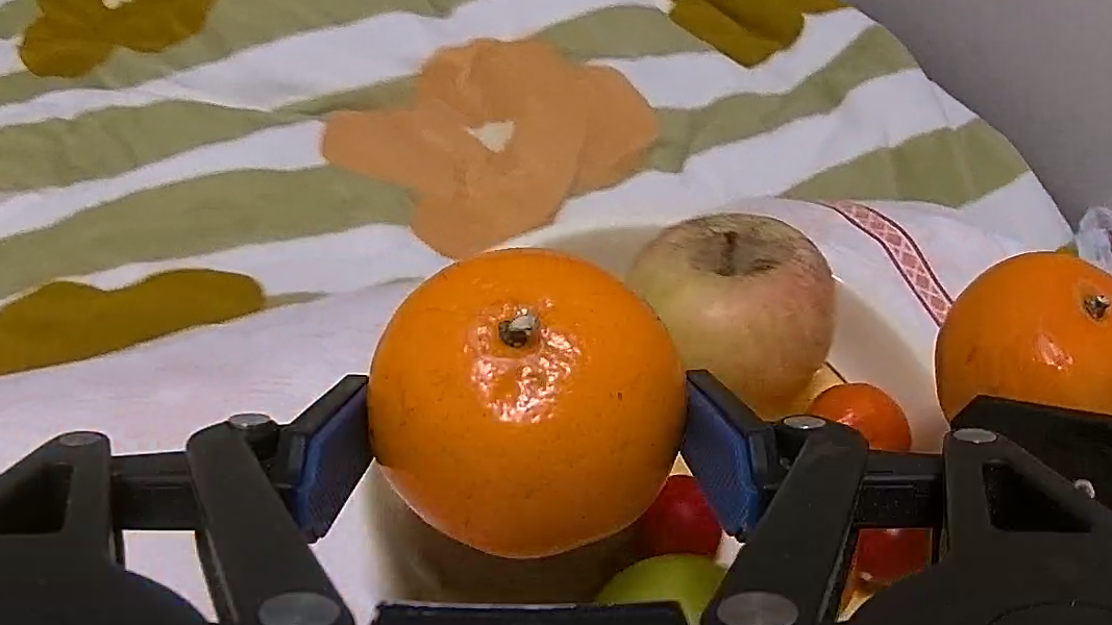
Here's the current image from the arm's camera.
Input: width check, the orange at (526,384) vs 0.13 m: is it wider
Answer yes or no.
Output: no
